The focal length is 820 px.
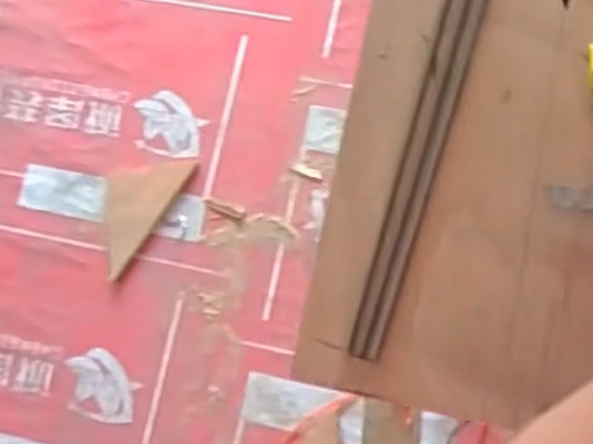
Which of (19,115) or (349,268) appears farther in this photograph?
(19,115)

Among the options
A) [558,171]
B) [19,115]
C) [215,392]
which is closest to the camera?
[558,171]

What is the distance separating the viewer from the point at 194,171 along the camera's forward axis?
1631 millimetres

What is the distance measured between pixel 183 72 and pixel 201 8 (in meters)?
0.129

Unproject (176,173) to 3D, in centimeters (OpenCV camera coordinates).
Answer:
(-22.3, -9.6, 163.6)

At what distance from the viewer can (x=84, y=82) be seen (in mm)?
1692

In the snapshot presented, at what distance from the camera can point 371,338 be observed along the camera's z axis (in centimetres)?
63.4

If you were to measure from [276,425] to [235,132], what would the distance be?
551 millimetres

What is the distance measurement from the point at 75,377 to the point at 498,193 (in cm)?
123.1

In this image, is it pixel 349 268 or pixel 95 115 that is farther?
pixel 95 115

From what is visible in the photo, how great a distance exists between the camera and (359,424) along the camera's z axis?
1.493 metres

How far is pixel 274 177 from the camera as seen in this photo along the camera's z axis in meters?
1.555

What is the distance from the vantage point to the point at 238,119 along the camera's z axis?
1.602 metres

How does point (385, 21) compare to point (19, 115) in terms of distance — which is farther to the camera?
point (19, 115)

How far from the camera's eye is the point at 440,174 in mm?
631

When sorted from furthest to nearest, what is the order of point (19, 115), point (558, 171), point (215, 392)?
point (19, 115) > point (215, 392) > point (558, 171)

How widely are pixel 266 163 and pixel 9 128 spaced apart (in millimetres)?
538

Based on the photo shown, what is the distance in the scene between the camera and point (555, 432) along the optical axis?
35.9cm

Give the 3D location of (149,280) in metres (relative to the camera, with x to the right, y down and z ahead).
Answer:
(-0.270, 0.108, 1.629)

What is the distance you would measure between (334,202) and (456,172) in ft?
0.328

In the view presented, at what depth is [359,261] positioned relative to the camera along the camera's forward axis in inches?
25.31

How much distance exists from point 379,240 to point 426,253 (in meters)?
0.038

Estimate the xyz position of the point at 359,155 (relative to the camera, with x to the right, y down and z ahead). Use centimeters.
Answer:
(5.1, -5.3, 65.1)
